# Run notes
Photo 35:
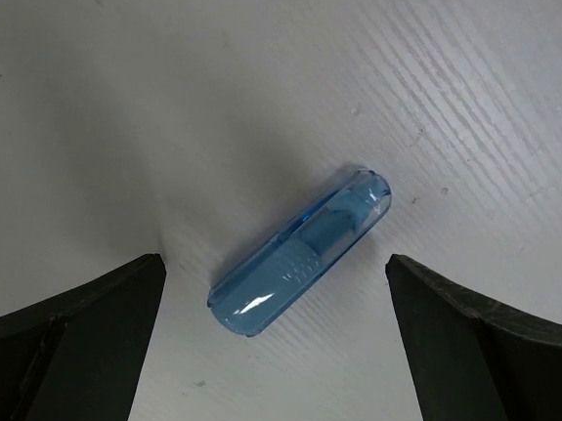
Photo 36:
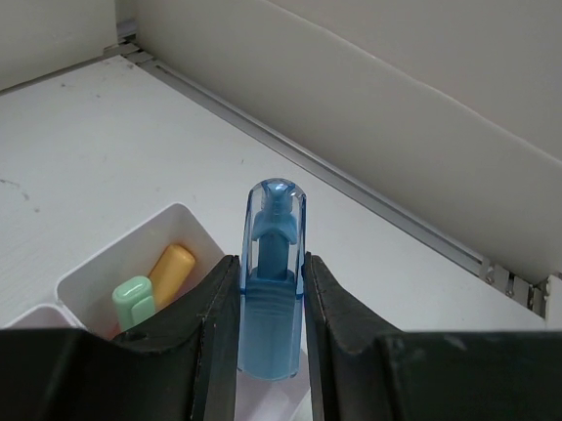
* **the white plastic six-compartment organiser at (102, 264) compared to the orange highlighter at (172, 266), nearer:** white plastic six-compartment organiser
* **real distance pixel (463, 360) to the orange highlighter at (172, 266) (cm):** 26
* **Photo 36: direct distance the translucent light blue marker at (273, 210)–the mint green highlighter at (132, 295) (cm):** 13
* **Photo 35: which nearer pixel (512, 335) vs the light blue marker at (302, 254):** pixel (512, 335)
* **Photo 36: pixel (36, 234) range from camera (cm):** 36
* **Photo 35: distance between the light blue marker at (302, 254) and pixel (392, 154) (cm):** 5
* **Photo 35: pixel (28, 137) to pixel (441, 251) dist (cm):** 17
